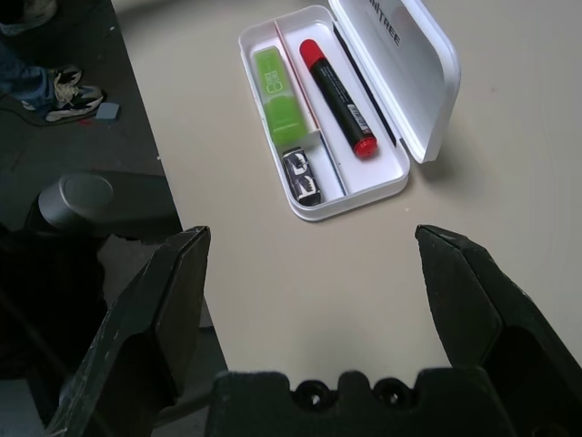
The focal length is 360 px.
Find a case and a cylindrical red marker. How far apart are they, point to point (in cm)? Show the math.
Case: at (393, 58), depth ≈ 23.6 cm
Cylindrical red marker: at (358, 134), depth ≈ 25.5 cm
Difference in the image plane ≈ 5.0 cm
Depth difference = 25.5 − 23.6 = 1.9 cm
Distance = √(difference in the image plane² + depth difference²) = √(5.0² + 1.9²) = 5.3 cm
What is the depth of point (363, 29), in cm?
27.6
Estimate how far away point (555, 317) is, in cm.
20.1
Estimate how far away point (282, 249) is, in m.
0.25
